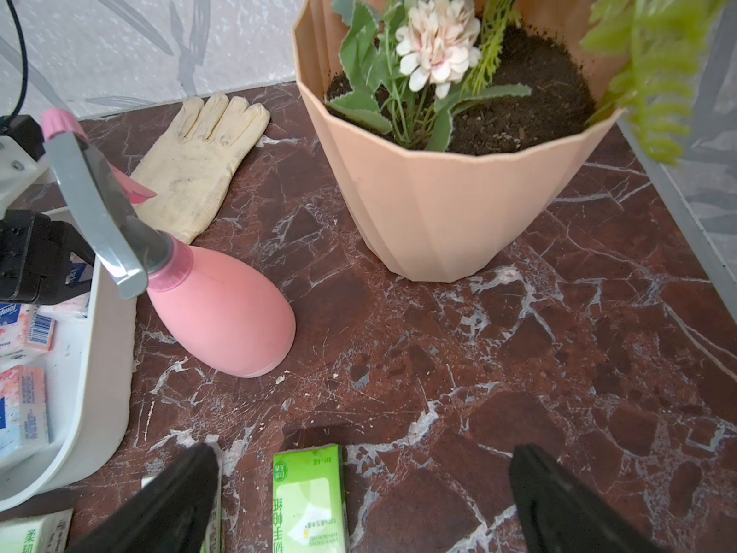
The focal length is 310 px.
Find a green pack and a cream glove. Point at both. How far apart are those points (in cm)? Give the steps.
Green pack: pixel (310, 528), depth ≈ 22.0 cm
Cream glove: pixel (187, 167), depth ≈ 40.2 cm
Offset in the image plane ≈ 35.4 cm
Depth offset = 40.2 − 22.0 = 18.2 cm
Straight-line distance = √(offset in the image plane² + depth offset²) = √(35.4² + 18.2²) = 39.8 cm
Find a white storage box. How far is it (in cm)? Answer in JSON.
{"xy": [89, 361], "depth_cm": 25.0}
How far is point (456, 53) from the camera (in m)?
0.148
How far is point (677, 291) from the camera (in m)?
0.285
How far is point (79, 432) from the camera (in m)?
0.232
